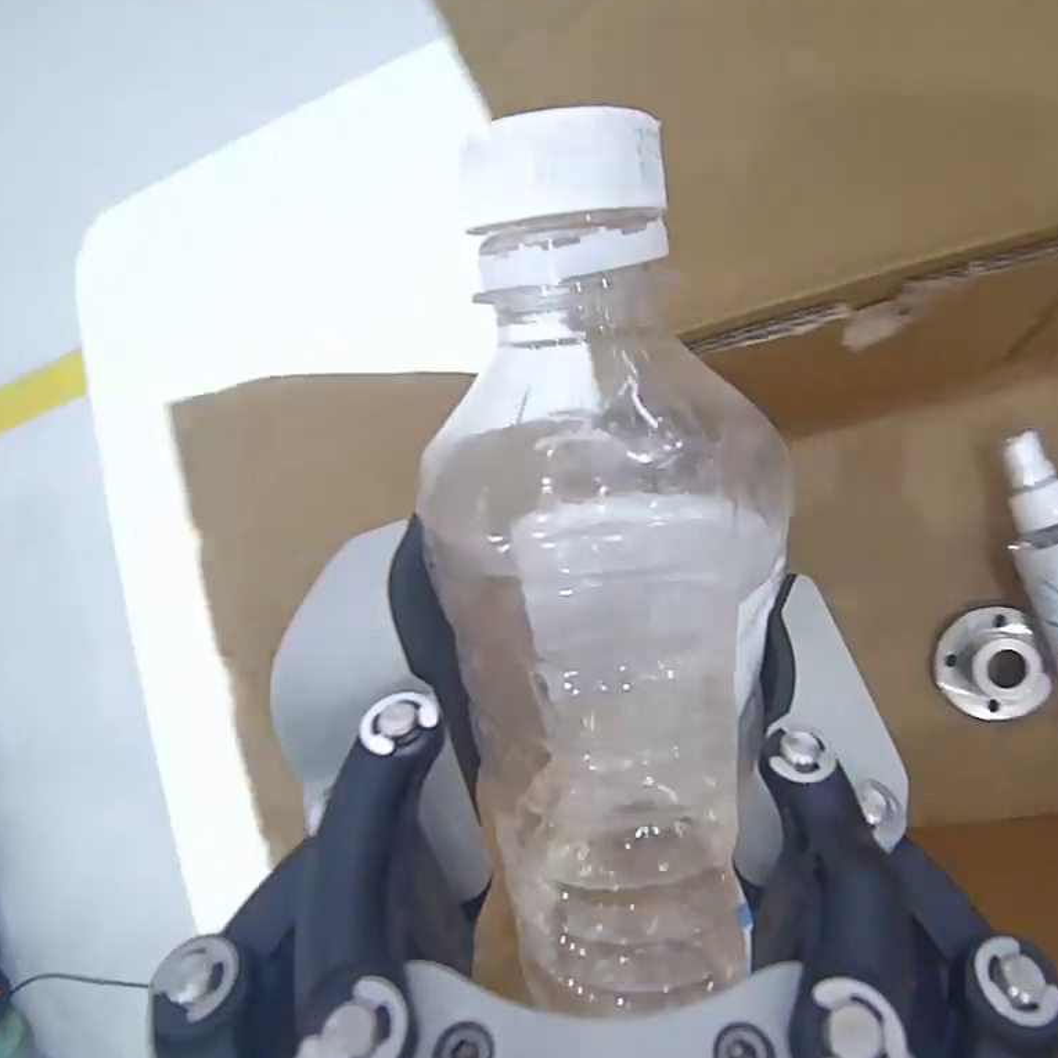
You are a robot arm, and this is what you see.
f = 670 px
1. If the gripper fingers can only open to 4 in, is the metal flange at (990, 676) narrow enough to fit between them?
yes
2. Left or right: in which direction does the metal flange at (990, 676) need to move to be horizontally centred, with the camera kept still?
left
